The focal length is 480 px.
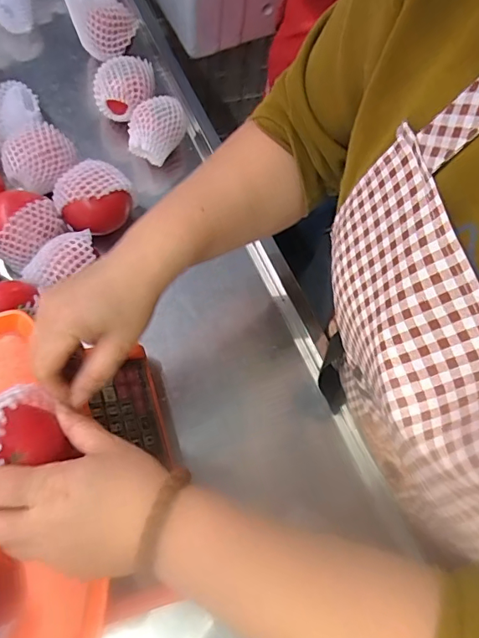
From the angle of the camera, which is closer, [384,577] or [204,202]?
[384,577]

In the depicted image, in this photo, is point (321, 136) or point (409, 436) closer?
point (409, 436)

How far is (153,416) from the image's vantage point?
18.88 inches

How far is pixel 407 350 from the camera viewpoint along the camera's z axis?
235mm

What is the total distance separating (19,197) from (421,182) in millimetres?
433

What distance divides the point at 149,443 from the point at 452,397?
31.1 centimetres

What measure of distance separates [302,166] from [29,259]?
1.032 ft

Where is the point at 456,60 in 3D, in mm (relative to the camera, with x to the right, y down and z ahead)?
(100, -120, 220)

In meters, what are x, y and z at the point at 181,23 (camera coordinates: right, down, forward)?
(-0.122, -0.619, 0.961)

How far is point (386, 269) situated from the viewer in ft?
0.820

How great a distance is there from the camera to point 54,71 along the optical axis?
66.0cm

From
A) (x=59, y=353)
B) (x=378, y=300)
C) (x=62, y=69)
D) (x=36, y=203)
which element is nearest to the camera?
(x=378, y=300)

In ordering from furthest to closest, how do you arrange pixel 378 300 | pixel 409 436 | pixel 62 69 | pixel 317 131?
pixel 62 69 → pixel 317 131 → pixel 378 300 → pixel 409 436

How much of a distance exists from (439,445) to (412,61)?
186 mm

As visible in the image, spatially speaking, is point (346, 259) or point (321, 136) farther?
point (321, 136)

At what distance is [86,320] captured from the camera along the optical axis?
12.83 inches

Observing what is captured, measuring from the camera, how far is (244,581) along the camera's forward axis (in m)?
0.279

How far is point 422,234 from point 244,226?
19.4cm

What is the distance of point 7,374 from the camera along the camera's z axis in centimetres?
39.4

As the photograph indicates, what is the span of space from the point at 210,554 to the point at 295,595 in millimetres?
51

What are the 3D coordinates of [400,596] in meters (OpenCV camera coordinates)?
(0.085, 0.146, 0.267)

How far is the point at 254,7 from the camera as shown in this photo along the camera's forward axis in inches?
35.06

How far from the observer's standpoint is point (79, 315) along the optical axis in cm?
32.4
